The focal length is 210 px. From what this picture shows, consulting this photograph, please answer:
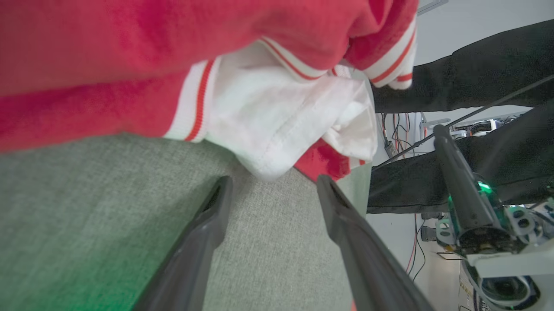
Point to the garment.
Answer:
(281,116)

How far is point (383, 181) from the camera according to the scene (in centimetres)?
61.1
